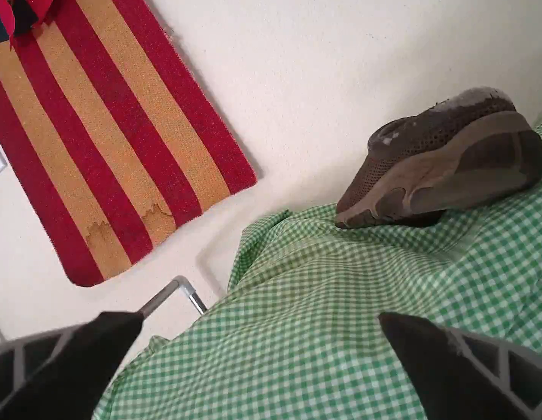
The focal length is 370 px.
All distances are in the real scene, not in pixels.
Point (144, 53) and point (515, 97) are 55.1cm apart.
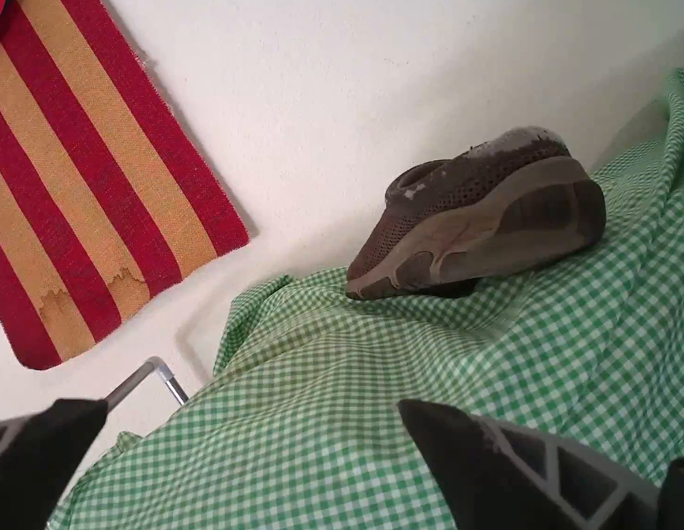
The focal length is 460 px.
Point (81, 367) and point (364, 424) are 48.4cm apart.
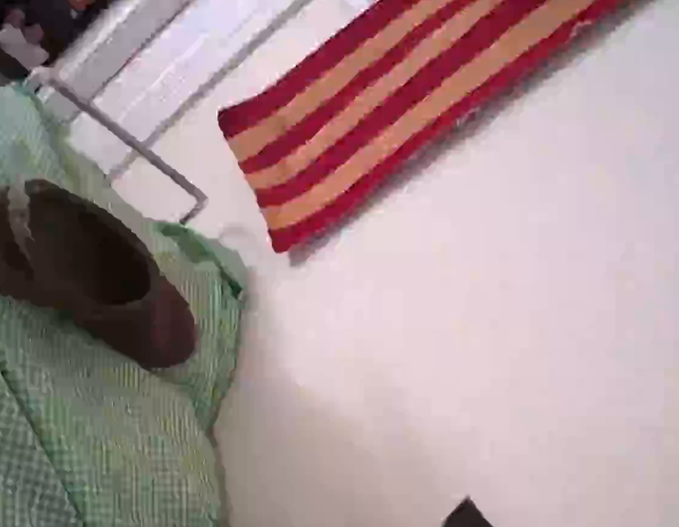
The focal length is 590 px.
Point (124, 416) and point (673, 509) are 41.2cm apart.
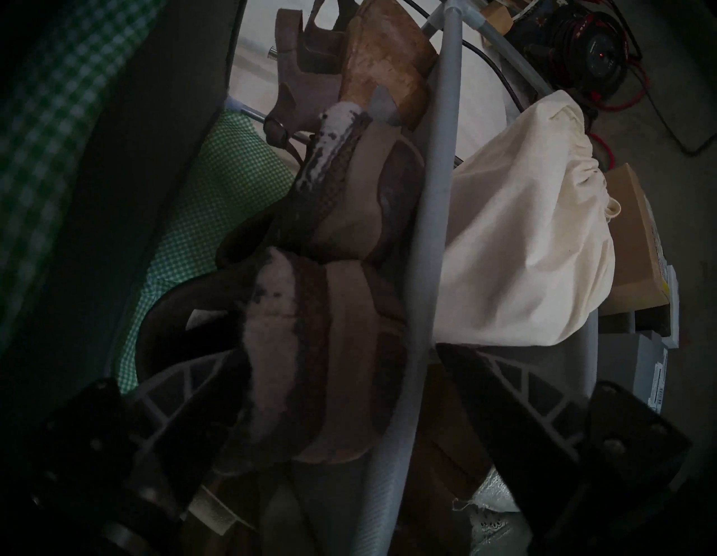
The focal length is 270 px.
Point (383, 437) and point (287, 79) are 20.1cm apart.
